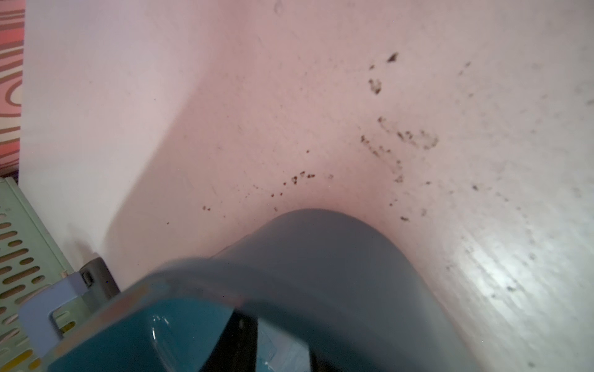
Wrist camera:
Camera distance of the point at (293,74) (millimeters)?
89 mm or so.
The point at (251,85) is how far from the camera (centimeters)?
Depth: 9.8 cm.
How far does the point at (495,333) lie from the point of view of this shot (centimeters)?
Estimated at 8.0 cm.
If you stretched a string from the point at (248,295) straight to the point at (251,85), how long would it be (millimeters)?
85 mm or so.
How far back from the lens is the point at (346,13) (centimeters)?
It's roughly 7.6 cm from the lens.
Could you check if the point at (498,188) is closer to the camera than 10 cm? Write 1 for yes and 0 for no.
1
